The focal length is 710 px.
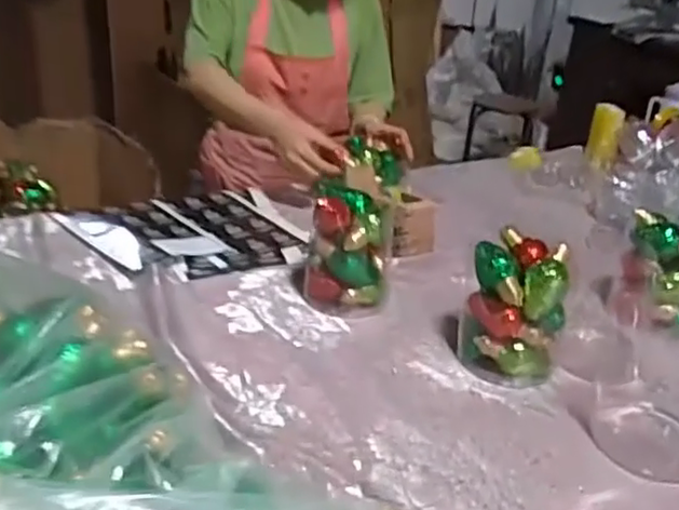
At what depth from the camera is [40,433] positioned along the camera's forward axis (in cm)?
48.5

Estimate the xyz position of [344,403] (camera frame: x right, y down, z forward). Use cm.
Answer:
(0.6, 17.2, 81.7)

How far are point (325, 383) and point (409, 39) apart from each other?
1912mm

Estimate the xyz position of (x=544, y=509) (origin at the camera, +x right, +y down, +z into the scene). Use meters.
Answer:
(0.200, 0.248, 0.687)

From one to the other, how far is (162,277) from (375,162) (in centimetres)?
48.7

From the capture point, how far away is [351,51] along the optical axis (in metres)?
1.576

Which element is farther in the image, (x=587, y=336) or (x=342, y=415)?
(x=587, y=336)

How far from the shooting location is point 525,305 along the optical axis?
835mm

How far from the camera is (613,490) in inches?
27.98

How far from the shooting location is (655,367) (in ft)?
3.054

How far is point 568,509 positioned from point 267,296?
50.4 centimetres

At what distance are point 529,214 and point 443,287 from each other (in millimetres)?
373

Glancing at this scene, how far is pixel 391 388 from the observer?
2.797ft

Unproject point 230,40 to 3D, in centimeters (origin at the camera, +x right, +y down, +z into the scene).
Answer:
(-22.7, -44.5, 147.2)

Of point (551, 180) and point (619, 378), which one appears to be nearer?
point (619, 378)

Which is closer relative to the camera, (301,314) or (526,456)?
(526,456)

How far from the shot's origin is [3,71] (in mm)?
2459

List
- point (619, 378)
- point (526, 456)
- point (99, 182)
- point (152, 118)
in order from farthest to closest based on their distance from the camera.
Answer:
point (152, 118)
point (99, 182)
point (619, 378)
point (526, 456)

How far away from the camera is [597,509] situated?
689 millimetres

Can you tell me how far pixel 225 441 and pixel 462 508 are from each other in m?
0.251

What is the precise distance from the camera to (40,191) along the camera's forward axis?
1897 mm

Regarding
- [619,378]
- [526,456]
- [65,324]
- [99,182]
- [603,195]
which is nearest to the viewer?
[65,324]

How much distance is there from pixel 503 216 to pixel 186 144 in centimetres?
144.5
